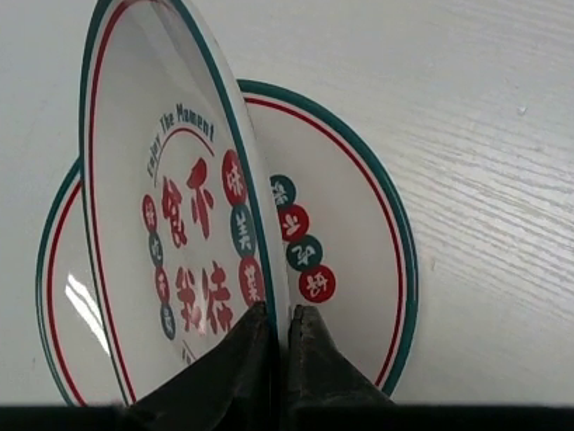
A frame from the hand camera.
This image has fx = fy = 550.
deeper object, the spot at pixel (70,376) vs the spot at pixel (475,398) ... The spot at pixel (70,376)
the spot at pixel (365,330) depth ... 25 cm
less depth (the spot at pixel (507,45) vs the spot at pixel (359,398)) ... The spot at pixel (359,398)
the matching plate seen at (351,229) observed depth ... 26 cm
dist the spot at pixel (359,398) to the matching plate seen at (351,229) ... 18 cm
